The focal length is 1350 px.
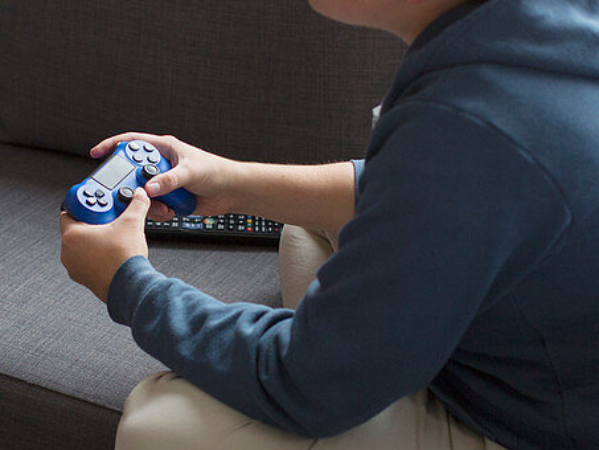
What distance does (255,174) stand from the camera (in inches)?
59.1

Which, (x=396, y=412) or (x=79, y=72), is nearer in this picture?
(x=396, y=412)

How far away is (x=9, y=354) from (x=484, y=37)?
74 centimetres

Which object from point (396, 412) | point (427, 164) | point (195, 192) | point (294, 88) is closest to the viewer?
point (427, 164)

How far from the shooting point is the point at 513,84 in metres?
1.06

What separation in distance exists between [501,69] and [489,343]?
257mm

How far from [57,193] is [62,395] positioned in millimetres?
458

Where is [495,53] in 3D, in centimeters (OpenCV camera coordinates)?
(15, -13, 106)

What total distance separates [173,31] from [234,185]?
1.46 ft

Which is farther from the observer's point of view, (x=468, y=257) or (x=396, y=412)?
(x=396, y=412)

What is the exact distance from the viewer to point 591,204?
3.49 feet

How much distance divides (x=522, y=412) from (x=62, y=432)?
1.83 feet

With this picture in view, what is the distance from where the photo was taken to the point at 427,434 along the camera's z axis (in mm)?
1232

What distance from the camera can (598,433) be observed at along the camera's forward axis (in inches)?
46.5

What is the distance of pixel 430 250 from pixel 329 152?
0.81 m

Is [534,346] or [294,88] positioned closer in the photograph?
[534,346]

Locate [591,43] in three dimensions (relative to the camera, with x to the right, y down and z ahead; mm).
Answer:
(230, -144, 1090)

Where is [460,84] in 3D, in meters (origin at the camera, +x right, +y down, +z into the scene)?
(0.12, -0.11, 1.06)

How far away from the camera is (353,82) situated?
180 centimetres

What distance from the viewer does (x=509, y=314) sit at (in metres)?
1.14

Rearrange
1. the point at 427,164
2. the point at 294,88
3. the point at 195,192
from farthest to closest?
the point at 294,88 → the point at 195,192 → the point at 427,164

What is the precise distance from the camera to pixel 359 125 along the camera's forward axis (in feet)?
5.95

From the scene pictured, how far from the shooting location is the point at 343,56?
179 cm
